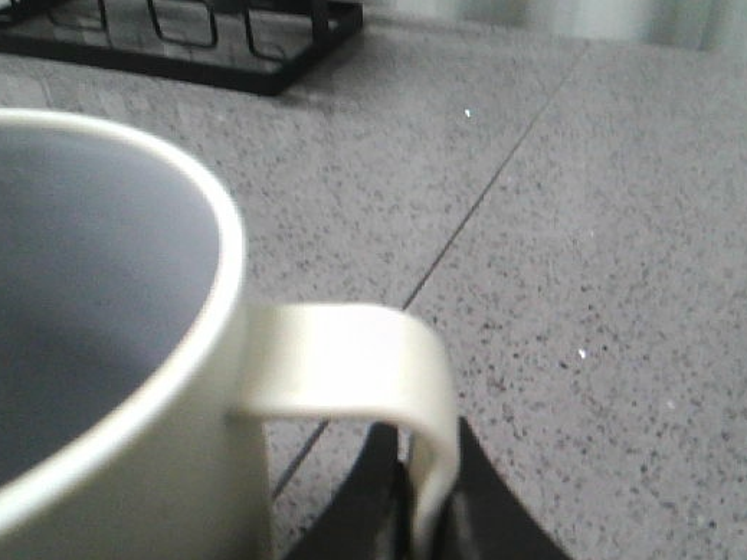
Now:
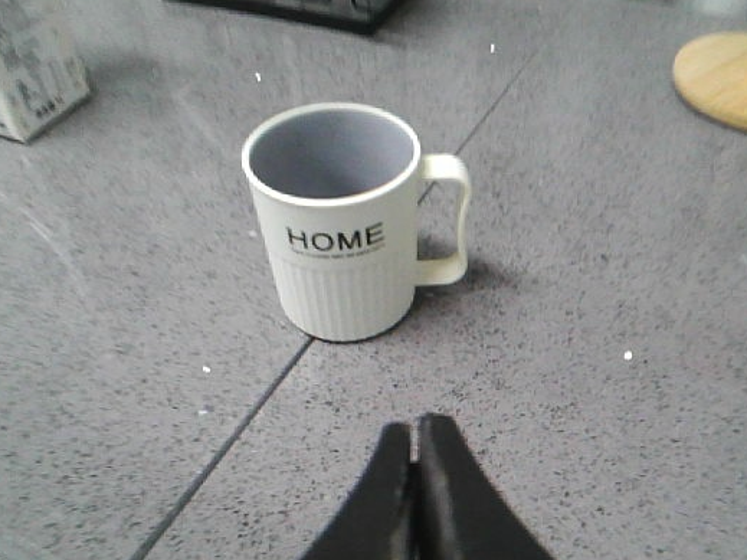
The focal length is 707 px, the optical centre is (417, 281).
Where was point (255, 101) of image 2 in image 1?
hidden
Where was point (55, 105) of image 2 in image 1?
out of view
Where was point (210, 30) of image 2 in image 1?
[20, 90]
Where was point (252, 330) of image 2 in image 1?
out of view
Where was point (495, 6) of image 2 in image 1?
[467, 56]
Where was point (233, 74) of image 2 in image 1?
hidden
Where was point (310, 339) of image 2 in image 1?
out of view
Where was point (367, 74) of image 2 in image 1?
[263, 152]
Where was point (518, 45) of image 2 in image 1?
[507, 108]
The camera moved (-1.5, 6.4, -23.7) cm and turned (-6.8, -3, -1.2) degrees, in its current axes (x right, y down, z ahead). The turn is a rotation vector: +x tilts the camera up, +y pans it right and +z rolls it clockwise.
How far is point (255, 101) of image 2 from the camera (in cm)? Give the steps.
Same point in image 1: hidden, so can't triangulate
Depth ≈ 55.1 cm
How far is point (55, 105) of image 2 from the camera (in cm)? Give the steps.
Same point in image 1: out of view, so can't triangulate
Depth ≈ 52.8 cm
